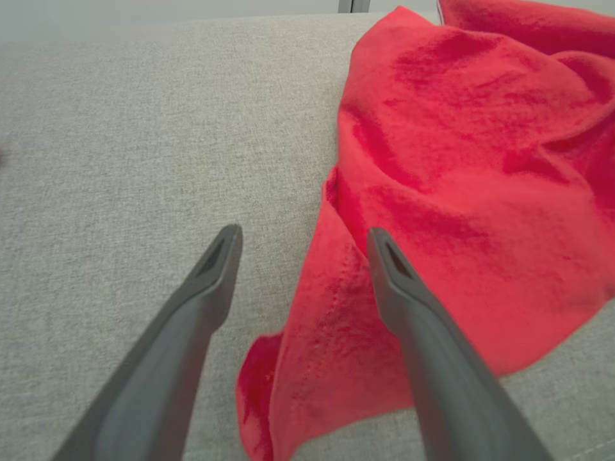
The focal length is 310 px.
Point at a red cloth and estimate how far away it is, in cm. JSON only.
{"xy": [521, 114], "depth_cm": 18.1}
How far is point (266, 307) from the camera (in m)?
0.138
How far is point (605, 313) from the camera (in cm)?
14.7
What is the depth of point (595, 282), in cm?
14.4
